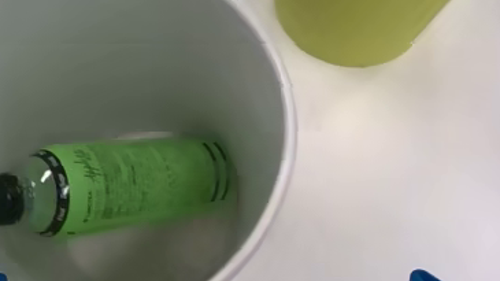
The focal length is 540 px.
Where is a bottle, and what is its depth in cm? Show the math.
Pixel: (114, 188)
Edge pixels: (93, 142), (101, 232)
Apparent size = sqrt((101 - 93)^2 + (232 - 142)^2) = 90 px
Real size: about 6.3 cm
Distance from the camera = focal length * real size / apparent size = 540 * 6.3 / 90 = 37.8 cm
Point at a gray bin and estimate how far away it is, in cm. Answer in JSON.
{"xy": [256, 63], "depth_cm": 29.6}
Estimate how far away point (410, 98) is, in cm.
51.1
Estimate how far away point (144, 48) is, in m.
0.377
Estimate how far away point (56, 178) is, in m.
0.340
